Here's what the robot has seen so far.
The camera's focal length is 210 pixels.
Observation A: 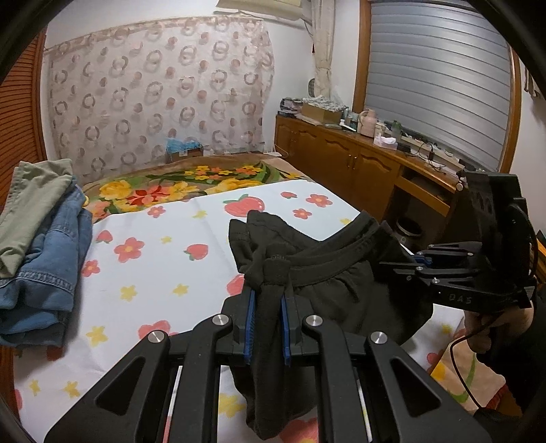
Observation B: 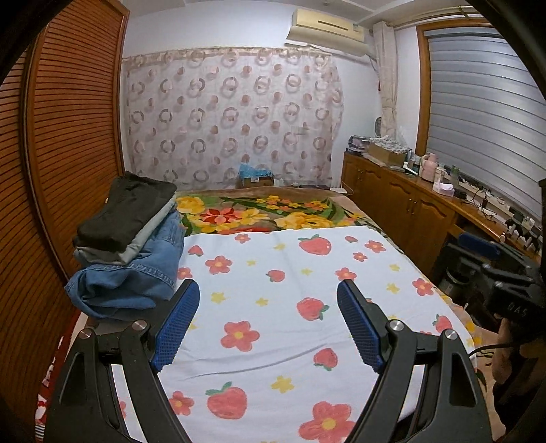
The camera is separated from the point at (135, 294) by 0.2 metres.
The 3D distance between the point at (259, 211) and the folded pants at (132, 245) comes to 1.0 metres.
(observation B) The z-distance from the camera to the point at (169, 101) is 1.6 metres.
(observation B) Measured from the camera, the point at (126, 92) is 1.4 metres away.
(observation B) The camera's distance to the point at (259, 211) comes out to 1.2 metres.
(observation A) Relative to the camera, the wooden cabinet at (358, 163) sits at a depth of 1.3 metres.
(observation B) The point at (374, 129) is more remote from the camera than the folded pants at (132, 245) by 1.7 metres.
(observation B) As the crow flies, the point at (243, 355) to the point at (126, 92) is 2.4 metres.
